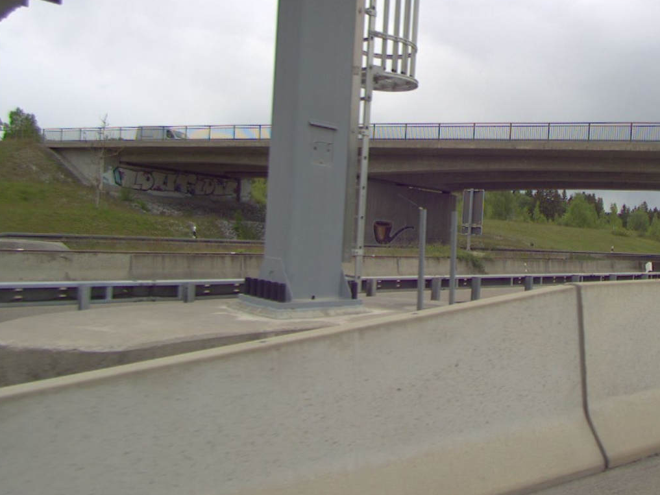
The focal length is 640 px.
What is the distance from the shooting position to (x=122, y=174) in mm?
61519

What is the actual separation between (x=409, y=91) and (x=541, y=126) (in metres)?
34.9

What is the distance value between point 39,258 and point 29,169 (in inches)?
1723

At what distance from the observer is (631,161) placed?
37670 mm

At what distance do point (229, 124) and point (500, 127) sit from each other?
22.4 metres

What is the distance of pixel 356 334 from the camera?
556 cm

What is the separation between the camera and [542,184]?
50517mm

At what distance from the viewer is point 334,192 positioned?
19.9 feet

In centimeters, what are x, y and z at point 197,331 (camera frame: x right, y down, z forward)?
(-92, 58, 480)

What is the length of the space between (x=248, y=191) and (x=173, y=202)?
9.70 metres

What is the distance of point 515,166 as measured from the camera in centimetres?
4163

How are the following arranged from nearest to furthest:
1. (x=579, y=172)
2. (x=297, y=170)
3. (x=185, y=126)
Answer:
(x=297, y=170), (x=579, y=172), (x=185, y=126)

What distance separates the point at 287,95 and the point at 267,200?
93cm

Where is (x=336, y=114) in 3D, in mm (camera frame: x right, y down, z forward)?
(71, -1185, 5972)

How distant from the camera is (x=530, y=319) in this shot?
3.90m

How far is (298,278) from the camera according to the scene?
5.91 meters

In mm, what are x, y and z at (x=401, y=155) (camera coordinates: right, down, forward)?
(5219, -6453, 46180)

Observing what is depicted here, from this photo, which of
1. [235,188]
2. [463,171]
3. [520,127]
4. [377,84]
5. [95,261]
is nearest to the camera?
[377,84]

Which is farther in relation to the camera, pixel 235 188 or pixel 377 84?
pixel 235 188

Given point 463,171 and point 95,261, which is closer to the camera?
point 95,261

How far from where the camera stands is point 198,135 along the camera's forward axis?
53.8 metres

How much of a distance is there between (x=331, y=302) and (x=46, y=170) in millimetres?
58648

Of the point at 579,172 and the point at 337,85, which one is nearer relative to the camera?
the point at 337,85
